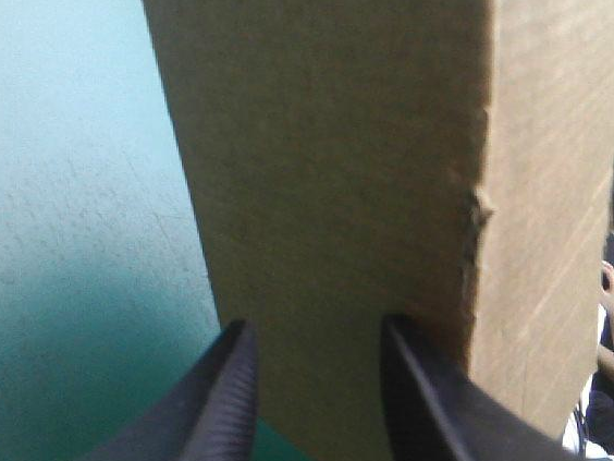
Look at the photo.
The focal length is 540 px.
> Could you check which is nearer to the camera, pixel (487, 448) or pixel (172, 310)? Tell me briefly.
The nearer to the camera, of pixel (487, 448) and pixel (172, 310), is pixel (487, 448).
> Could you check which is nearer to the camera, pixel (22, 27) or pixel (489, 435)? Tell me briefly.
The nearer to the camera, of pixel (22, 27) and pixel (489, 435), is pixel (489, 435).
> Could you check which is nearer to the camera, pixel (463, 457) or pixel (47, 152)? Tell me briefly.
The nearer to the camera, of pixel (463, 457) and pixel (47, 152), is pixel (463, 457).
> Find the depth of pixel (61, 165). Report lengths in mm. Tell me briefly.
In camera coordinates, pixel (61, 165) has a depth of 386 mm.
